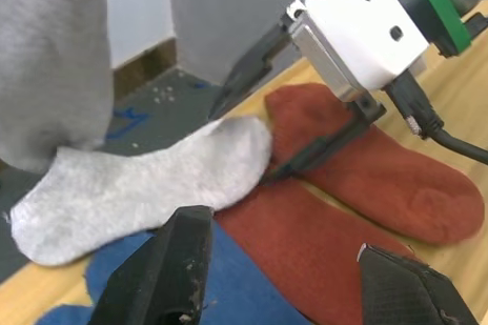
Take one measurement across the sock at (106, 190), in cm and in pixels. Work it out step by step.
Physical size ≈ 17.3 cm
Opposite edges: (11, 224), (268, 133)
Apparent size = √((268 − 11)² + (224 − 133)²) = 273 px
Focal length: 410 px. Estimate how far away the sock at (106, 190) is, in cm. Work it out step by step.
Depth = focal length × physical size / apparent size = 410 × 17.3 / 273 = 26.0 cm
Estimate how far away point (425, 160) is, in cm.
28.7
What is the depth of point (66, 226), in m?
0.249
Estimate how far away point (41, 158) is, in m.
0.263
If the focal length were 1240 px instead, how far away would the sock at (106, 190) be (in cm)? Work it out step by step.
Depth = focal length × physical size / apparent size = 1240 × 17.3 / 273 = 78.6 cm
